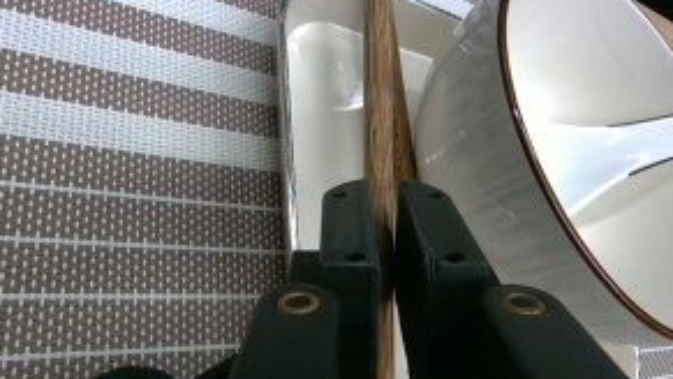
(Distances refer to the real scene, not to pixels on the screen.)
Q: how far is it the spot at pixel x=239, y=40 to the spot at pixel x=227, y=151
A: 4 cm.
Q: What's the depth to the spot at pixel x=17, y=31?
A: 12 cm.
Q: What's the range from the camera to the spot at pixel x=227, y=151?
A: 14 cm.
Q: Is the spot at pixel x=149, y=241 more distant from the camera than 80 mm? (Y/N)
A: Y.
